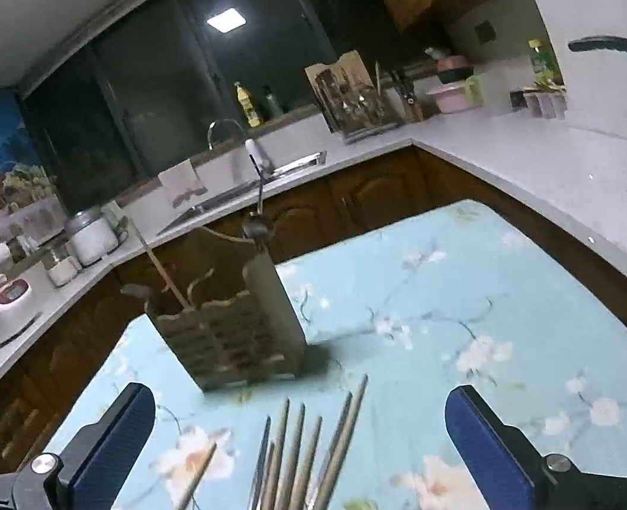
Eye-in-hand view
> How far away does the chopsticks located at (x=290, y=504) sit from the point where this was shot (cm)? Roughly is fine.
24 cm
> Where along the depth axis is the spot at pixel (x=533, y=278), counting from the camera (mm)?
376 mm
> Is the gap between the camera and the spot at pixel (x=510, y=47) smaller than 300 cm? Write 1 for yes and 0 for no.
1
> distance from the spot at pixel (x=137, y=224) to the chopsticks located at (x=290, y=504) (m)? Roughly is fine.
2.14 m
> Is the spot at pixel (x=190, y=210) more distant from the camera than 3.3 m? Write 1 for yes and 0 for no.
0
